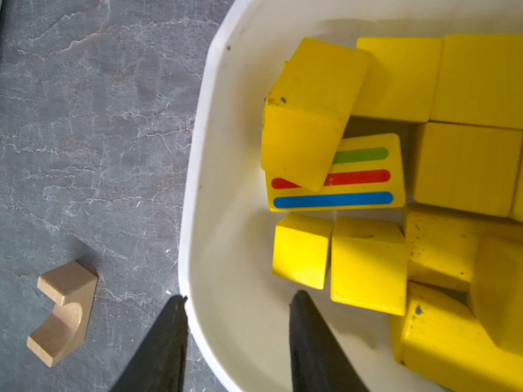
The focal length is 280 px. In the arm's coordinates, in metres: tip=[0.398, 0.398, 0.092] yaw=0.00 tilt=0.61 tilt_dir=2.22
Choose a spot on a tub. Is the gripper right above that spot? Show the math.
Tub: pixel (222, 56)
Going straight down, the gripper lands at: (273, 268)
Gap right in the image ≈ -0.013 m
Gap up in the image ≈ 0.088 m
Image right, in the arm's axes = (cos(yaw), sin(yaw)) = (cos(0.00), sin(0.00)) = (1.000, 0.000)
Image up, in the arm's axes = (-sin(yaw), cos(yaw)) = (0.000, 1.000)
Move = gap right × image right + gap up × image up = -0.013 × (1.000, 0.000) + 0.088 × (0.000, 1.000) = (-0.013, 0.088) m
Goal = tip + move = (0.398, 0.398) + (-0.013, 0.088) = (0.385, 0.486) m
Length of the move = √((-0.013)² + 0.088²) = 0.089 m
Lined up (within 0.02 m)? 0.089 ≥ 0.02, so no
